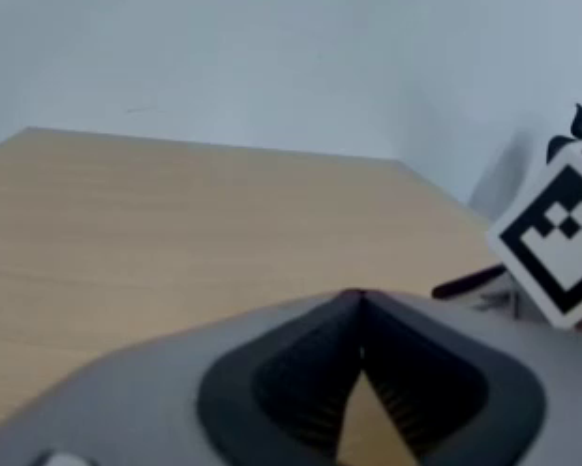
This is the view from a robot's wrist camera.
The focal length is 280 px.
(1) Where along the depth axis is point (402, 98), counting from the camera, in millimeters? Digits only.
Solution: 675
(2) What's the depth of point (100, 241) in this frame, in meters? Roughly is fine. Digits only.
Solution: 0.30
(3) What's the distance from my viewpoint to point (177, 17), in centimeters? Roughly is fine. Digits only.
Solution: 45
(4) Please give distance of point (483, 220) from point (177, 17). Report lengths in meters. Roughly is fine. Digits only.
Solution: 0.77
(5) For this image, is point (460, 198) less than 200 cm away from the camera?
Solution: yes
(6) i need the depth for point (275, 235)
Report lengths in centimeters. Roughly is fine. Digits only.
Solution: 38
